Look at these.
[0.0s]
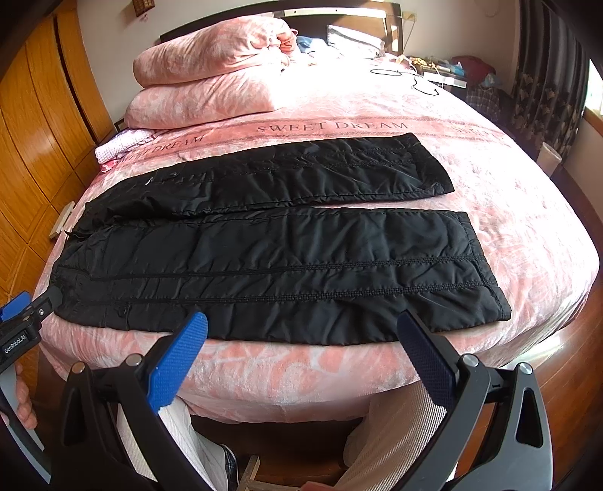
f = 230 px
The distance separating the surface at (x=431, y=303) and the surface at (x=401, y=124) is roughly 0.52 m.
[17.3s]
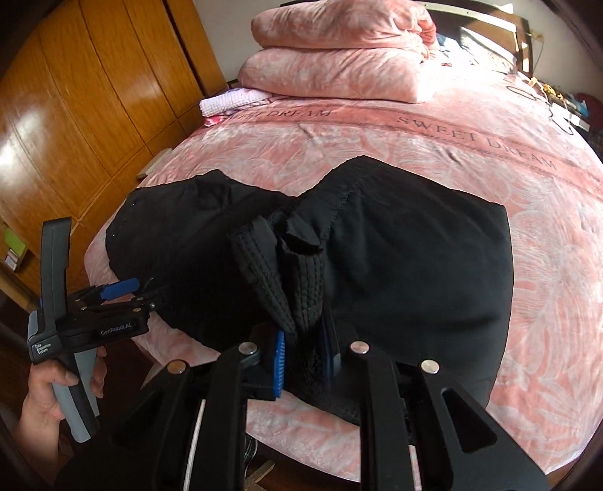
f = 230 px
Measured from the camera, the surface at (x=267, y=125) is 0.55 m away.
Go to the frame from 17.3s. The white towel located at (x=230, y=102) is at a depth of 0.68 m.
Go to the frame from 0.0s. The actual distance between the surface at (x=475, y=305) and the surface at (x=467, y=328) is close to 0.03 m.
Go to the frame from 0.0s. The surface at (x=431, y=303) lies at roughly 0.23 m from the camera.
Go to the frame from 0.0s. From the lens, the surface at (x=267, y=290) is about 0.28 m away.
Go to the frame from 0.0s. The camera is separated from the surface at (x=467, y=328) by 0.21 m.
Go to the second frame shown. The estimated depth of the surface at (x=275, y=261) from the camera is 0.09 m.
